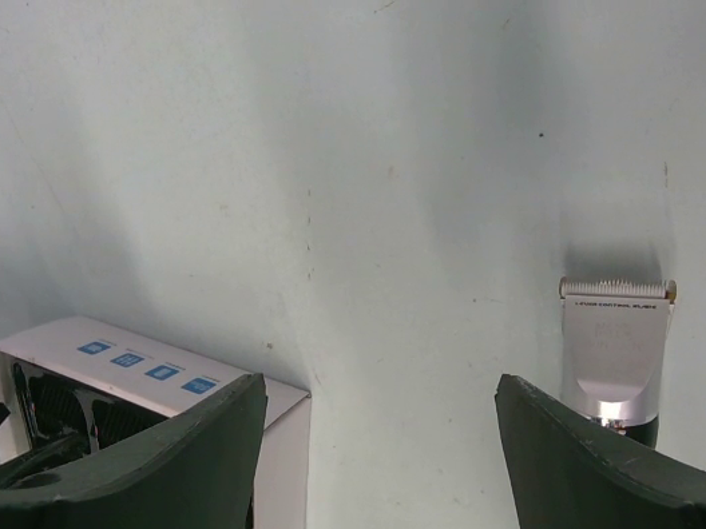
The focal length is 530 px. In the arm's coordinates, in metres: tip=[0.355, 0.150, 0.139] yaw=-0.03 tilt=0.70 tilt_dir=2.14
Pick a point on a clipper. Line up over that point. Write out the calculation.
Clipper: pixel (614, 319)
Spot straight below the gripper: (485, 274)
Offset right in the picture: about 0.060 m
Offset up in the picture: about -0.007 m
Picture right, in the arm's axes = (cos(yaw), sin(yaw)) = (cos(-0.03), sin(-0.03)) = (1.000, -0.030)
Picture up, in the arm's axes = (-sin(yaw), cos(yaw)) = (0.030, 1.000)
Move = offset right * picture right + offset up * picture up = 0.060 * (1.000, -0.030) + (-0.007) * (0.030, 1.000) = (0.060, -0.009) m
New position = tip + move = (0.355, 0.150) + (0.060, -0.009) = (0.415, 0.141) m
Length of the move = sqrt(0.060^2 + (-0.009)^2) = 0.061 m
Lined up before moving (within 0.02 m)? 0.061 >= 0.02, so no
